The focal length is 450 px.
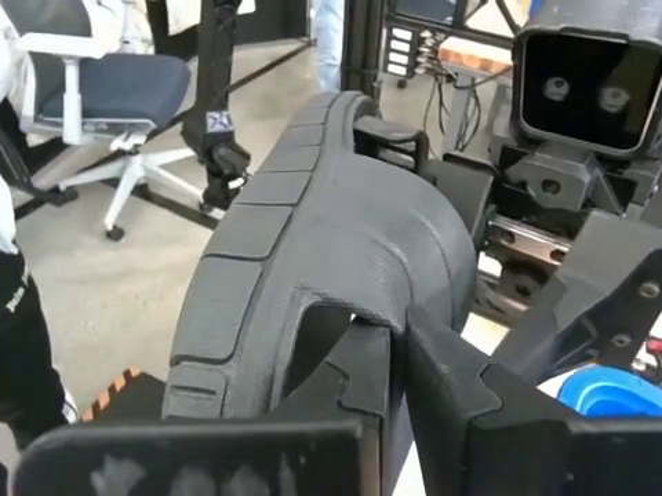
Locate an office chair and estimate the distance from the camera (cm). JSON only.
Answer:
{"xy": [116, 83], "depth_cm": 178.5}

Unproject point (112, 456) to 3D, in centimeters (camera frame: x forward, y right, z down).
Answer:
(3.7, -1.7, 1.6)

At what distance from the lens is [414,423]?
88 mm

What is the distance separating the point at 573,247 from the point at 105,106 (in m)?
1.830

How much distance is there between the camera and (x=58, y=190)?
216.2 centimetres

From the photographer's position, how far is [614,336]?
0.133 metres

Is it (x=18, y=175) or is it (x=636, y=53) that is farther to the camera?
(x=18, y=175)

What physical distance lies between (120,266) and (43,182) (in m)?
0.678

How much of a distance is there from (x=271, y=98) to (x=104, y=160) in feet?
3.945

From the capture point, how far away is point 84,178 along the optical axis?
2.170m

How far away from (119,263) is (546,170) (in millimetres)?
1984

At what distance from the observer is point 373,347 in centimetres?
8.1

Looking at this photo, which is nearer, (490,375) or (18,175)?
(490,375)

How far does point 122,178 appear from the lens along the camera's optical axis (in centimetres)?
212.4

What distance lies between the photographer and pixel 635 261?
0.418 feet

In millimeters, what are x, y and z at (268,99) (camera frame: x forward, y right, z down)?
(3070, -417, -1001)

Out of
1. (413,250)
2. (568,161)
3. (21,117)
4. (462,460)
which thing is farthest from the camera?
(21,117)

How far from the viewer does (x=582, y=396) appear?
35.1 cm
